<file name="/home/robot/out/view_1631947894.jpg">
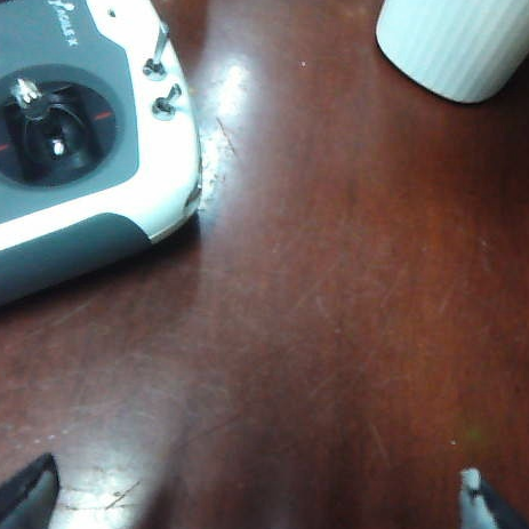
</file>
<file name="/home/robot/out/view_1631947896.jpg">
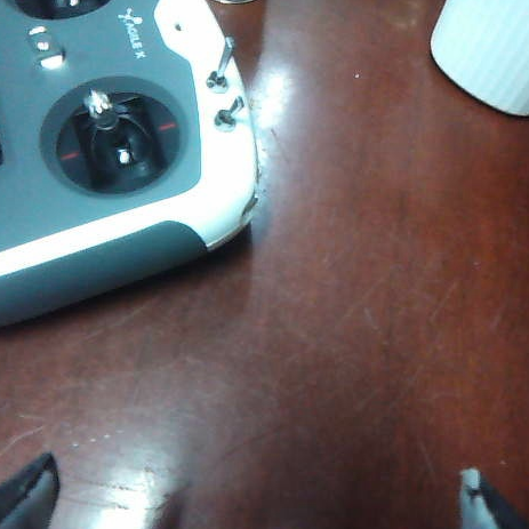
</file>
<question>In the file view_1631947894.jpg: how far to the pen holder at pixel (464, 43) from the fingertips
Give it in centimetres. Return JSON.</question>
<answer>{"value_cm": 25.2}</answer>
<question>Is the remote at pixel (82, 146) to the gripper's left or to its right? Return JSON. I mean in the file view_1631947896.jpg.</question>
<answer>{"value": "left"}</answer>
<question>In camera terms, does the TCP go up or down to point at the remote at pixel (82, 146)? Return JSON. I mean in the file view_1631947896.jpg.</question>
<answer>{"value": "up"}</answer>
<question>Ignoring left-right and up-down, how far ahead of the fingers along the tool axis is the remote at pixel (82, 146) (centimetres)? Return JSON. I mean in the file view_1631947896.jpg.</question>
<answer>{"value_cm": 12.9}</answer>
